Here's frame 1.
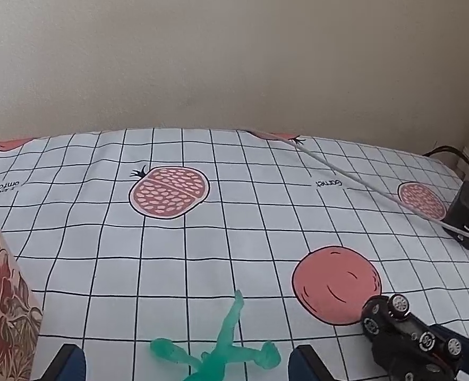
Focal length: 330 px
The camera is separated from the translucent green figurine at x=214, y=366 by 13.6 centimetres.
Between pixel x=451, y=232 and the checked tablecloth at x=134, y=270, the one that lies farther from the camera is pixel x=451, y=232.
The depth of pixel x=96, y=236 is 20.9 centimetres.
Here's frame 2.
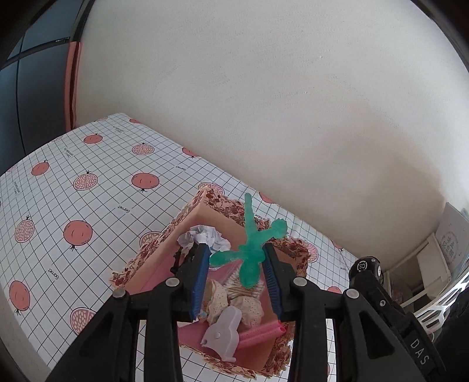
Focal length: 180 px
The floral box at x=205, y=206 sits 33.6 centimetres from the camera.
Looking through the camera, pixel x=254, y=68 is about 40.7 centimetres away.
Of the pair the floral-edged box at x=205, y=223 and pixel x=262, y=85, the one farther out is pixel x=262, y=85.
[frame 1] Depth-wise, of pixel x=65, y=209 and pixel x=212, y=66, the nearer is pixel x=65, y=209.
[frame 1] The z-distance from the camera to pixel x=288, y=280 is 20.1 centimetres.
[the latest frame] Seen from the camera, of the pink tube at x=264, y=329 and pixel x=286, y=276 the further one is the pink tube at x=264, y=329.
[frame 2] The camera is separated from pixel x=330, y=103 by 38.1 centimetres.
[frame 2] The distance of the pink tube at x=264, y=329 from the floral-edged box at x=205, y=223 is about 22.7 centimetres.
